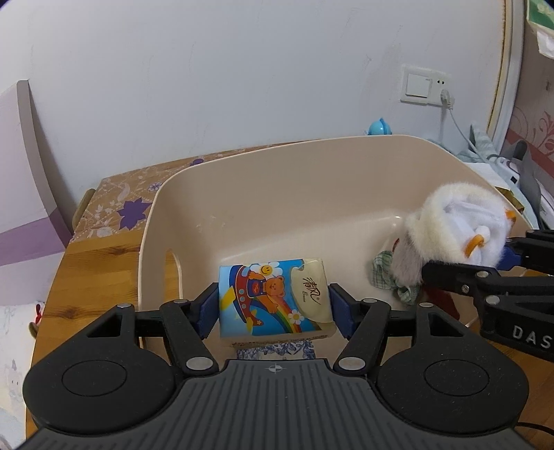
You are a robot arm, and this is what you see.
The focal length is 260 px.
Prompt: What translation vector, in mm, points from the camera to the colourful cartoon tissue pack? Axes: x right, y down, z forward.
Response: [2, 40, 134]

